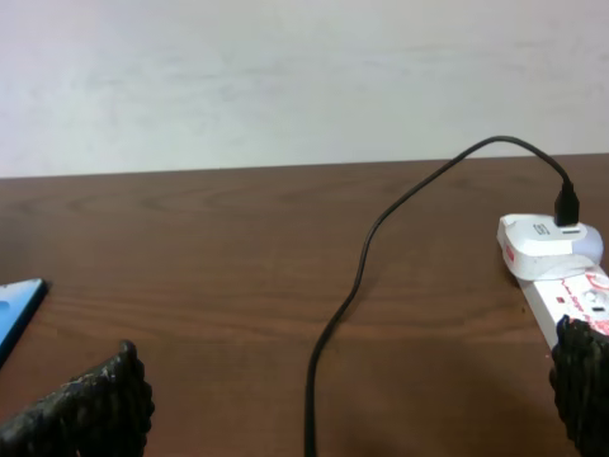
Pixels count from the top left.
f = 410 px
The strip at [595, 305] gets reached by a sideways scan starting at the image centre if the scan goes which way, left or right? right
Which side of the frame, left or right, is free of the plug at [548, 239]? left
